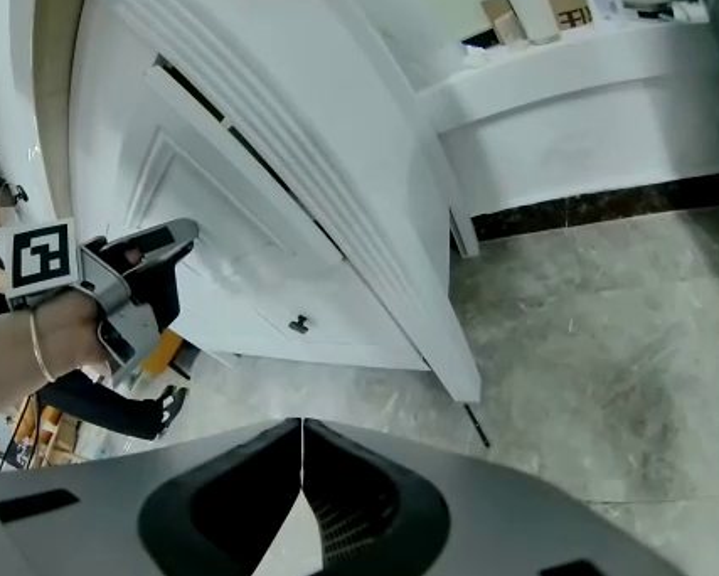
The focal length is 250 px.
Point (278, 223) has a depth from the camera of 21.6 cm.
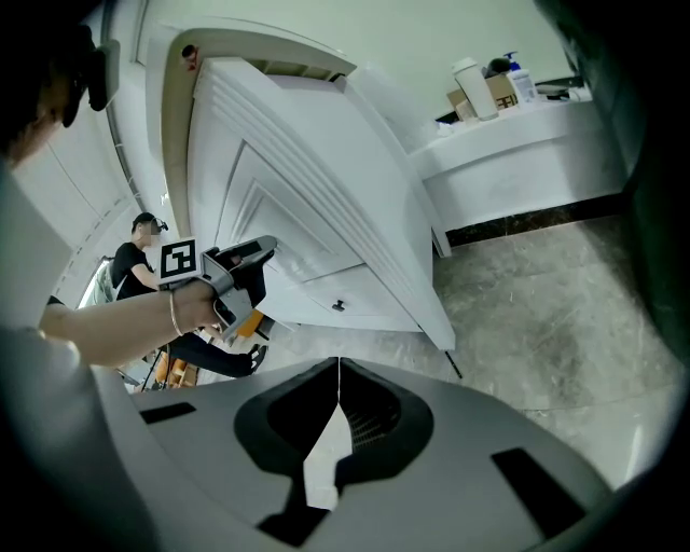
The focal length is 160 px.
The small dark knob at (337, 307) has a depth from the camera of 38.9 cm.
